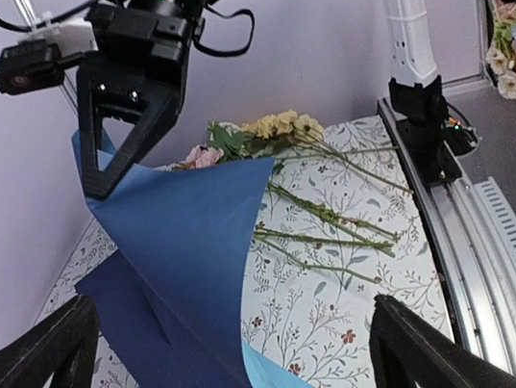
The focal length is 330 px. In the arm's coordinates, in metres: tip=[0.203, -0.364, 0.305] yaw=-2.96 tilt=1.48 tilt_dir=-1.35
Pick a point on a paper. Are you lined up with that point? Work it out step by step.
Paper: pixel (180, 226)
Where the gripper would land if it went straight down: below the picture
Gap right in the picture ≈ -0.027 m
Gap up in the picture ≈ 0.054 m
Picture right, in the arm's axes = (cos(yaw), sin(yaw)) = (cos(-2.96), sin(-2.96)) = (-0.984, -0.181)
Picture up, in the arm's axes = (-sin(yaw), cos(yaw)) = (0.181, -0.984)
Move = gap right * picture right + gap up * picture up = -0.027 * (-0.984, -0.181) + 0.054 * (0.181, -0.984) = (0.036, -0.048) m
Goal = tip + move = (0.203, -0.364) + (0.036, -0.048) = (0.239, -0.412) m
Distance to move = sqrt(0.036^2 + (-0.048)^2) = 0.060 m
Lined up (within 0.02 m)? 0.060 >= 0.02, so no
